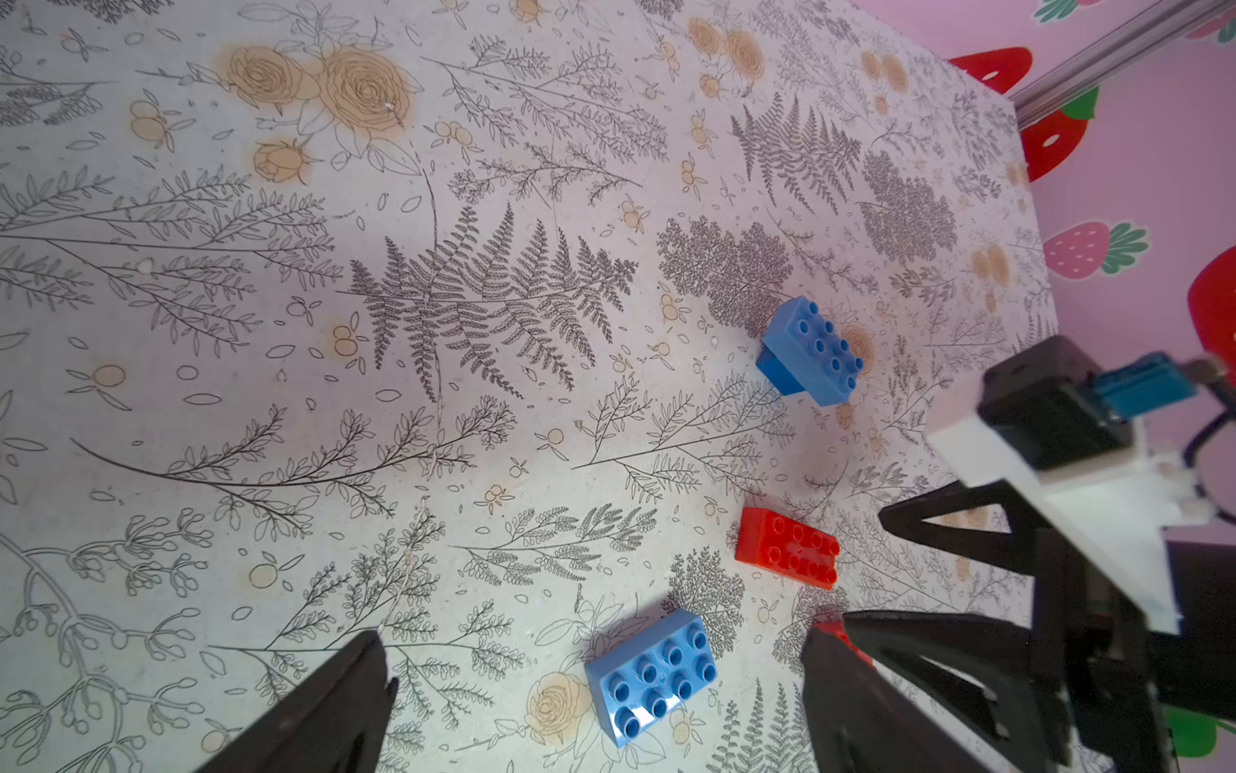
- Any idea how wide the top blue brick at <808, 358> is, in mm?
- 69 mm
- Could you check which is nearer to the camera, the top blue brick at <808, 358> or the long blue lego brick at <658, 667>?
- the long blue lego brick
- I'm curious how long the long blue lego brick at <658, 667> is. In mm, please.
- 64 mm
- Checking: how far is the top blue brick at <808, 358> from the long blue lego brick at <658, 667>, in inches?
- 7.3 in
